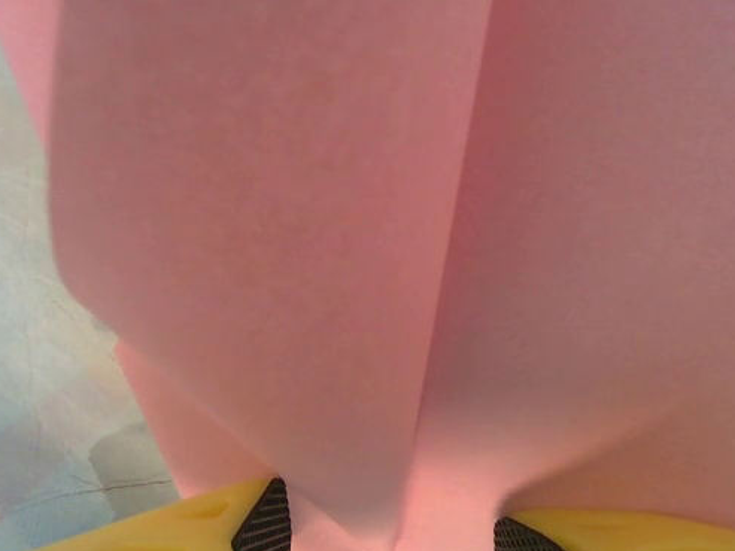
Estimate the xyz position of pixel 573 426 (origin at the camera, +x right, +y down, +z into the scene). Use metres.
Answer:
(0.024, 0.017, 0.066)

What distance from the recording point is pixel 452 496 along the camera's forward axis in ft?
0.26

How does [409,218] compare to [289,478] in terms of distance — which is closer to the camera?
[409,218]

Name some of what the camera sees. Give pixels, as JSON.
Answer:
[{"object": "creased paper", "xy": [455, 224]}]

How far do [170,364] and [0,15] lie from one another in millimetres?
45

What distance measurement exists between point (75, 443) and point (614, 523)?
80mm

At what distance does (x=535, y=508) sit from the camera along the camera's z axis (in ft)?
0.24

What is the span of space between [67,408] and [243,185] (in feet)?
0.16

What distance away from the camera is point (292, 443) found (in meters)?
0.08

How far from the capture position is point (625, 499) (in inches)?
2.72

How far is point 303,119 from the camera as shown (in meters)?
0.06

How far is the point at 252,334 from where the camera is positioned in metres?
0.08

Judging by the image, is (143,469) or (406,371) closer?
(406,371)

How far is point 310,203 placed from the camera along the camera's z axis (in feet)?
0.22

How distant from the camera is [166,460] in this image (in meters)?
0.09

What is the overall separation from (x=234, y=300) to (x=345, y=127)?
2.6cm

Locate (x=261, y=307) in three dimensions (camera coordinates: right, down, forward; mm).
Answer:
(-13, 4, 74)
